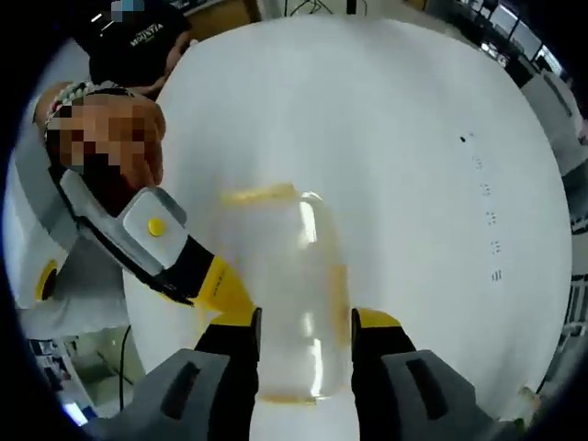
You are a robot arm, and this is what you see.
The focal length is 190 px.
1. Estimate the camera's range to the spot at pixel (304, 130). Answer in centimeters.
It's about 22.7 cm away.
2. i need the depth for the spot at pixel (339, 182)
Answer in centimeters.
Its depth is about 21.1 cm.
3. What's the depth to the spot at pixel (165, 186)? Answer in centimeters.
Estimated at 23.8 cm.
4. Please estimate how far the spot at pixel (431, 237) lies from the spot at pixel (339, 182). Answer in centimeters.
About 12.6 cm, straight-line.
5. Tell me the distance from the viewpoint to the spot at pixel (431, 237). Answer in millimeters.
Its depth is about 189 mm.
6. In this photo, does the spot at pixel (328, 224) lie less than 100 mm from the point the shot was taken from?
no
